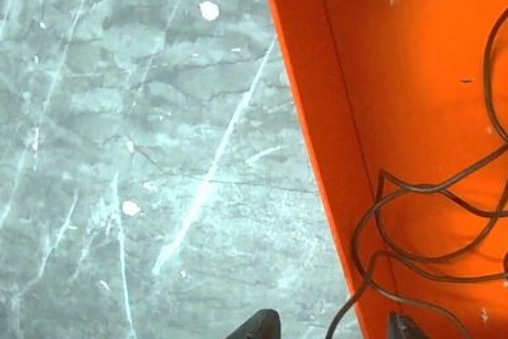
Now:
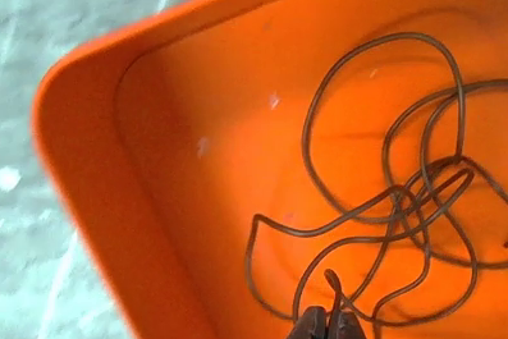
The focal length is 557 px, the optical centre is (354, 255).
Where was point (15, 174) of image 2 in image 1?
[217, 7]
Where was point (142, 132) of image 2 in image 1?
out of view
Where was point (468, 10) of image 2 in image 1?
out of view
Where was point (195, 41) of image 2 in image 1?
out of view
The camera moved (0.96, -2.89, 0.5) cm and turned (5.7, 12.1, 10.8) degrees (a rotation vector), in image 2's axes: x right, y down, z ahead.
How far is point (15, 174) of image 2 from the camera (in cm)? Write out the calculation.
Match in image 1: (217, 7)
Lens distortion: small
Without the rotation = (217, 7) rotated by (-5.7, -12.1, -10.8) degrees = (49, 95)
Shift in y = 95 - 174 = -79 px
Pixels from centre = 95 - 255 = -160 px
Depth = (focal length * move down - pixels from centre * move ahead) / shift = (557 * (-2.89) - (-160) * 0.5) / (-79) = (-1609.73 - (-80)) / (-79) = -1529.73 / (-79) = 19.4 cm
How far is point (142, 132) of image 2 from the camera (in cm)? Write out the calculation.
Match in image 1: out of view, so can't triangulate
Estimated depth ~ 18.7 cm
